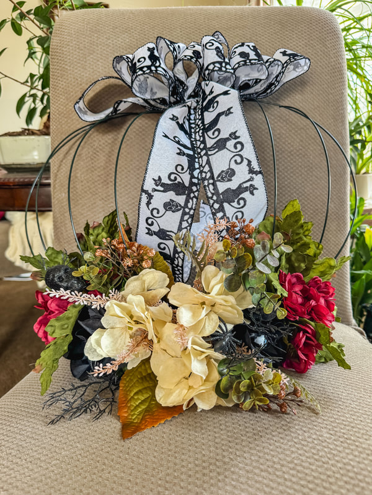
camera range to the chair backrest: 81.8 centimetres
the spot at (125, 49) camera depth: 82.6 centimetres
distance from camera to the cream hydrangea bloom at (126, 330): 59.7 centimetres
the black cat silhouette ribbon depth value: 74.7 centimetres
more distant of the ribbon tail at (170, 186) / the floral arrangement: the ribbon tail
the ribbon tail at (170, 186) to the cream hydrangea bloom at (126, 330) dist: 23.6 centimetres
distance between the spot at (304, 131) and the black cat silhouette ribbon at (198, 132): 18.6 centimetres
